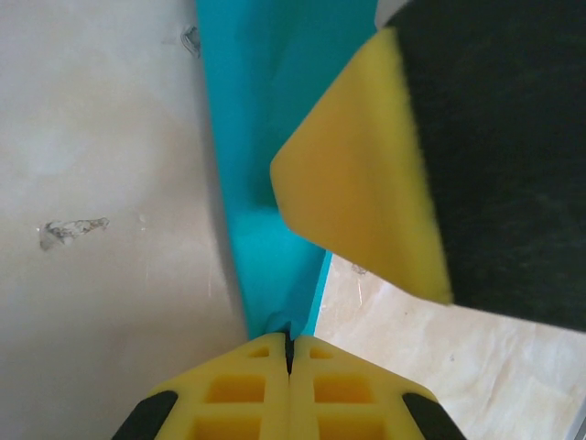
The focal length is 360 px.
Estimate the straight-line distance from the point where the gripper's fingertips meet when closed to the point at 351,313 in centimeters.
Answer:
2.4

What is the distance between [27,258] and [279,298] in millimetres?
57

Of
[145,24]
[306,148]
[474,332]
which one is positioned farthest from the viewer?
[474,332]

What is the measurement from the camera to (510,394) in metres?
0.145

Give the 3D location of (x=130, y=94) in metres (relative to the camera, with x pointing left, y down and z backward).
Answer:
(0.035, -0.028, -0.079)

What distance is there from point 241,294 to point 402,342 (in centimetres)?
6.0

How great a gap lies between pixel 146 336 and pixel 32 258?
0.094 ft

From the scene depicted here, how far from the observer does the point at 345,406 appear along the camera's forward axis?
60 millimetres

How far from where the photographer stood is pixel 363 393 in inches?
2.75

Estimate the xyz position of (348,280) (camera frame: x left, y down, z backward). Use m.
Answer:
(-0.018, 0.017, -0.107)

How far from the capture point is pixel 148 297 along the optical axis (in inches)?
3.22

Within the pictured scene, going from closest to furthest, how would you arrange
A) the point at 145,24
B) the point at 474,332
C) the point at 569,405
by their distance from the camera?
the point at 145,24 → the point at 474,332 → the point at 569,405

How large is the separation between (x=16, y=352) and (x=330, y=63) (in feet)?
0.331

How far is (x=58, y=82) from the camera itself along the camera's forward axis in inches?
2.88

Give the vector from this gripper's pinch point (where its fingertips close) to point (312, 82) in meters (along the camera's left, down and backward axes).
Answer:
(-0.006, -0.073, -0.005)

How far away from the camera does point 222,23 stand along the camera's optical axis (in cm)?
8.7

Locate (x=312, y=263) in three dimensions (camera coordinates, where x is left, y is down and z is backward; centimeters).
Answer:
(-0.7, 1.1, -9.9)

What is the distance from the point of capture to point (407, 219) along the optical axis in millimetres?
46

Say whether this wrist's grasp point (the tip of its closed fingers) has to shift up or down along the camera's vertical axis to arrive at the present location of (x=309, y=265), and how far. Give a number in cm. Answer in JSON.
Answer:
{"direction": "up", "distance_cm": 2.3}

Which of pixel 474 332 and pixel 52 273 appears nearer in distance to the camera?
pixel 52 273

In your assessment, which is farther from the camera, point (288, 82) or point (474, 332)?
point (474, 332)

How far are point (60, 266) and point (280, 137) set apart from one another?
0.059 metres

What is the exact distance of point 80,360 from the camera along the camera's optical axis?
76 millimetres

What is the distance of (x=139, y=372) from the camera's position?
0.266 feet

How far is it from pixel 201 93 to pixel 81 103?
2.6 cm

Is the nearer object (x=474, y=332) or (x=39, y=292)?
(x=39, y=292)

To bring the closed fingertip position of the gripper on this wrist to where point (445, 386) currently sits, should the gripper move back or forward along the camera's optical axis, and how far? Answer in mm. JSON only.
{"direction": "forward", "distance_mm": 34}
